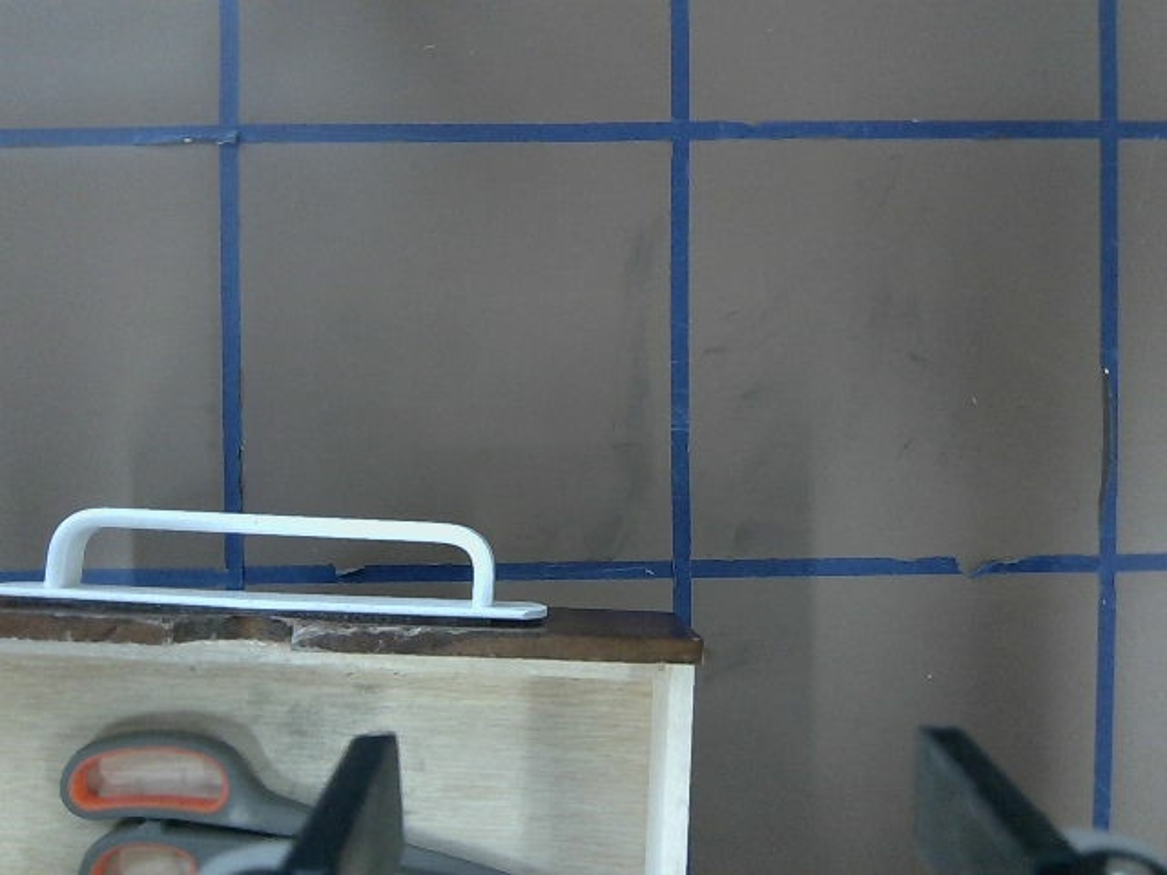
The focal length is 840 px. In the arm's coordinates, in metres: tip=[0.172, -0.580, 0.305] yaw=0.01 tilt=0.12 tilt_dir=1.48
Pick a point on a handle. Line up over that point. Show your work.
Handle: at (66, 547)
Spot straight below the gripper: (605, 554)
Gap right in the image ~ -0.210 m
Gap up in the image ~ 0.024 m
Image right, in the arm's axes = (cos(yaw), sin(yaw)) = (cos(0.01), sin(0.01)) = (1.000, 0.010)
Image up, in the arm's axes = (-sin(yaw), cos(yaw)) = (-0.010, 1.000)
Move = gap right * image right + gap up * image up = -0.210 * (1.000, 0.010) + 0.024 * (-0.010, 1.000) = (-0.210, 0.022) m
Goal = tip + move = (0.172, -0.580) + (-0.210, 0.022) = (-0.038, -0.558) m
Distance to move = sqrt((-0.210)**2 + 0.022**2) = 0.211 m
Lined up before moving (within 0.02 m)? 0.211 >= 0.02, so no
